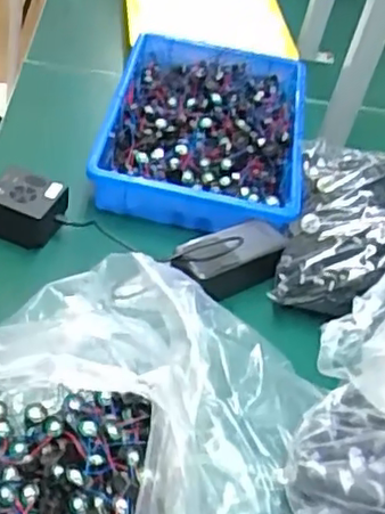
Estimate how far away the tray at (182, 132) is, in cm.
95.7
